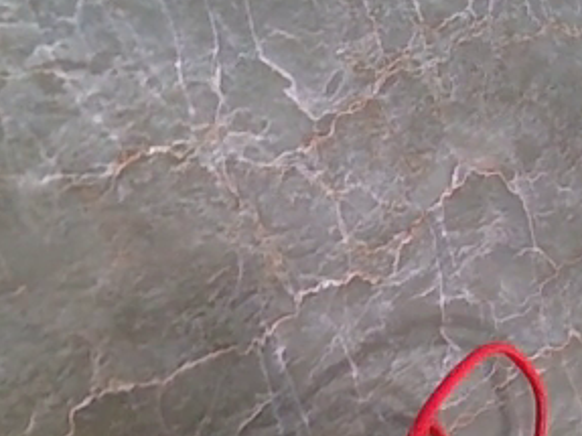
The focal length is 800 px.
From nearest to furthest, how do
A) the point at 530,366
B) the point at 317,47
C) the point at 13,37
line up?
the point at 13,37 < the point at 317,47 < the point at 530,366

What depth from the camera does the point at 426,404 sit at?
0.12 metres

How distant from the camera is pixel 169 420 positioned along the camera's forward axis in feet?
0.32

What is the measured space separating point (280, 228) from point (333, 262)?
0.01m

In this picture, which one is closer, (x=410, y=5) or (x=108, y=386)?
(x=108, y=386)

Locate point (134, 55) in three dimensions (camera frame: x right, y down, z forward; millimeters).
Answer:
(-18, -19, 97)

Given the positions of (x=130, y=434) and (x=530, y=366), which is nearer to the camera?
(x=130, y=434)

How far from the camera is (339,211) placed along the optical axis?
0.12 metres

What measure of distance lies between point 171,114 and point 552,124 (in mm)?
79

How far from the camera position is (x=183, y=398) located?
99 millimetres

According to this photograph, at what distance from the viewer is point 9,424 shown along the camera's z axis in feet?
0.28

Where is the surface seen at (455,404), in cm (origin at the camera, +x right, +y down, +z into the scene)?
(2.7, 3.1, 13.0)

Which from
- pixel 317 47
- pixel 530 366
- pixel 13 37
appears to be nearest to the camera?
pixel 13 37

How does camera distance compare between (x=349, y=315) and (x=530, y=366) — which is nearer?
(x=349, y=315)

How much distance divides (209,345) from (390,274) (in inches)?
1.31

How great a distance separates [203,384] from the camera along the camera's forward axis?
101mm

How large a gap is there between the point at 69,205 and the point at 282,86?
0.04 meters

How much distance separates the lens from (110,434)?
9.3 centimetres

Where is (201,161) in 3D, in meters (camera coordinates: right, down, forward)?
(-0.011, -0.007, 0.102)

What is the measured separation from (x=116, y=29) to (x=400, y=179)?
1.93 inches

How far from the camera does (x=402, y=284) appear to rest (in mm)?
123

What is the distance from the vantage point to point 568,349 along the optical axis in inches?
5.91
